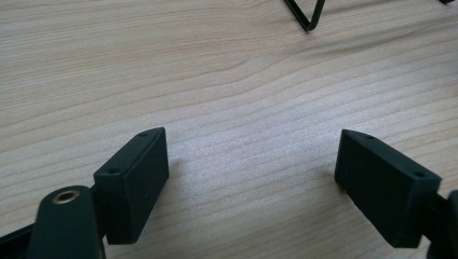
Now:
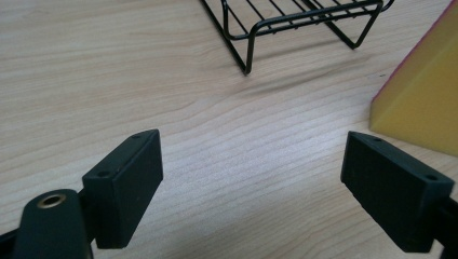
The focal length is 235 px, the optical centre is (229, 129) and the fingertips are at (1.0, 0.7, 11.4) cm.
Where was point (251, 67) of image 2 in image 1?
[317, 23]
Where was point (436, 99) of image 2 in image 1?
out of view
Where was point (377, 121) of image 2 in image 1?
out of view
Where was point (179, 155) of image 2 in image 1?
[230, 125]
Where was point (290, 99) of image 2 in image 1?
[366, 63]
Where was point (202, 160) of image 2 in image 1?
[258, 132]
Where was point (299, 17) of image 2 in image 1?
out of view
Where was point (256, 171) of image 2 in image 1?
[328, 149]
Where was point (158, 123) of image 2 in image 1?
[202, 85]
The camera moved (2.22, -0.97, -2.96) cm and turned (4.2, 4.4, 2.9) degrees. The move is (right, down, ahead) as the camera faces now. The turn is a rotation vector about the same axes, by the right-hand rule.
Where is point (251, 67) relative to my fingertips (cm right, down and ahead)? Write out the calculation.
Match in image 1: (317, 23)
Lens distortion: small
Corrected for the turn = (317, 23) rotated by (-4.2, -4.4, -2.9) degrees = (290, 42)
Disparity in x = 290 - 251 = 39 px
Pixels from centre = 290 - 229 = 61 px
Depth = (focal length * move right - pixels from centre * move ahead) / disparity = (235 * 2.22 - 61 * (-2.96)) / 39 = (521.7 - (-180.56)) / 39 = 702.26 / 39 = 18.0 cm
Right of the camera = (x - centre x) * depth / focal length = (251 - 229) * 18.0 / 235 = 1.7 cm
Down from the camera = (y - centre y) * depth / focal length = (67 - 129) * 18.0 / 235 = -4.7 cm
Offset = (right, down, depth) - fingertips = (1.7, -4.7, 18.0) - (1.0, 0.7, 11.4) = (0.7, -5.4, 6.6) cm
Between the fingers? no
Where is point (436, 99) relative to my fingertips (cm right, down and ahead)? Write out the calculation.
Match in image 1: out of view, so can't triangulate
Depth by eye: about 12.6 cm
Right of the camera: about 11.3 cm
Down from the camera: about -1.6 cm
Offset = (right, down, depth) - fingertips = (11.3, -1.6, 12.6) - (1.0, 0.7, 11.4) = (10.3, -2.3, 1.2) cm
Between the fingers? no
